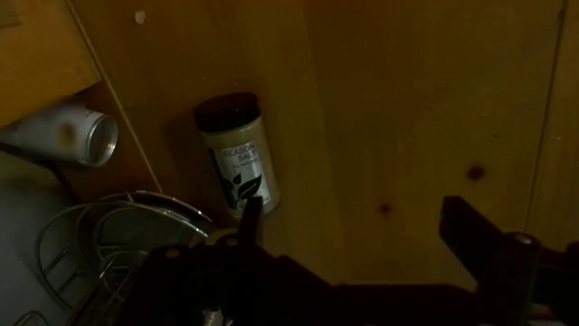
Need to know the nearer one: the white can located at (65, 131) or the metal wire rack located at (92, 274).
The white can
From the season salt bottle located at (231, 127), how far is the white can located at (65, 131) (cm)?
11.7cm
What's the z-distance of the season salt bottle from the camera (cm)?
21.8cm
